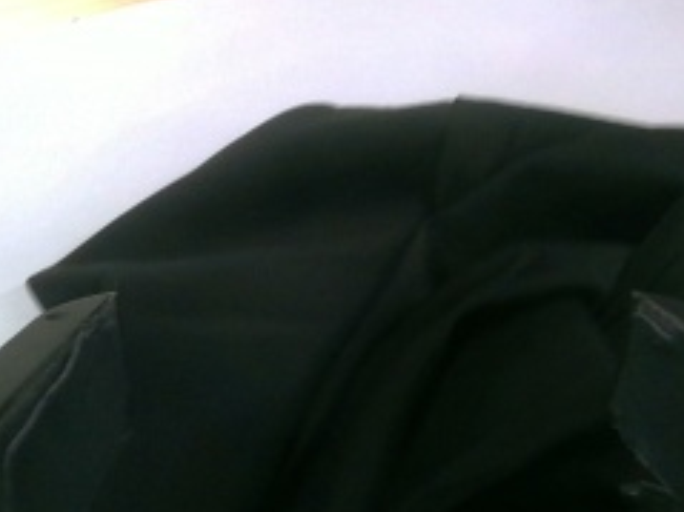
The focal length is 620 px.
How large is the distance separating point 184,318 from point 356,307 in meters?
0.056

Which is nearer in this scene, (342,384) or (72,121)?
(342,384)

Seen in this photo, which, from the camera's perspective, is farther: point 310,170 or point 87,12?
point 87,12

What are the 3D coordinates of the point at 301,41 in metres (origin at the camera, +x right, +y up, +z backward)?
(-0.021, 0.109, -0.323)

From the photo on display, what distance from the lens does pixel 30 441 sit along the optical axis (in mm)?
66

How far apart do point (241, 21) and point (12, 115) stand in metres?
0.126

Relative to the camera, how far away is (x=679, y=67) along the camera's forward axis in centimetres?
37.5

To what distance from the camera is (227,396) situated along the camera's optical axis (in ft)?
0.598

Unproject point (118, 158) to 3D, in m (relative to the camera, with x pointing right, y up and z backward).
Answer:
(-0.091, 0.039, -0.250)

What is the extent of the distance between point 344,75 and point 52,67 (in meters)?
0.136

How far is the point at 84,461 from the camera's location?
3.12 inches

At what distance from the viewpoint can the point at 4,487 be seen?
0.197ft

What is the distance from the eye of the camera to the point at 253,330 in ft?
0.641

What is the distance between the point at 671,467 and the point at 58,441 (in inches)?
3.16

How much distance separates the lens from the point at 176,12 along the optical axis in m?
0.318

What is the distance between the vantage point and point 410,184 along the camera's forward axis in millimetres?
237

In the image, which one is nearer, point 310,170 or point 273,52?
point 310,170
